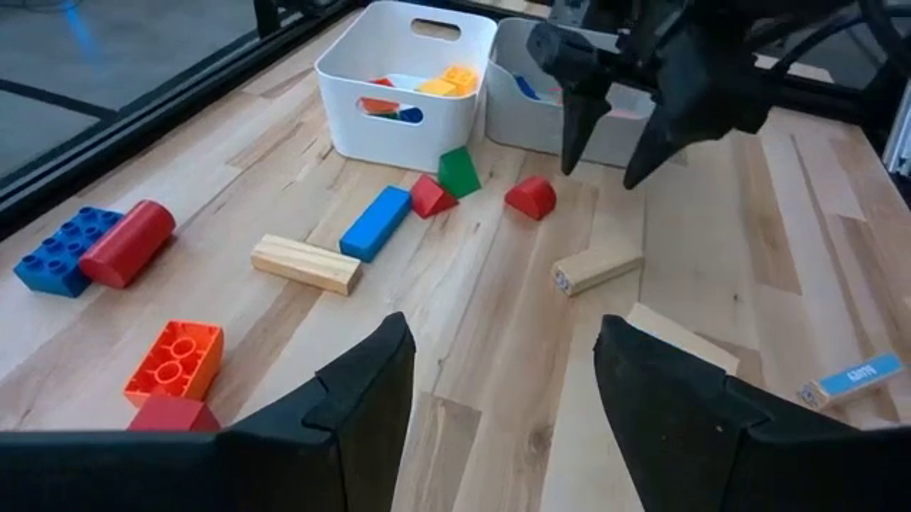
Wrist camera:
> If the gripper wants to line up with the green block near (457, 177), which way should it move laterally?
left
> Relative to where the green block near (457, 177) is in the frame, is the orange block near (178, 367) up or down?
down
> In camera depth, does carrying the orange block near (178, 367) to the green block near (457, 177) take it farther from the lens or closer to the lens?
farther
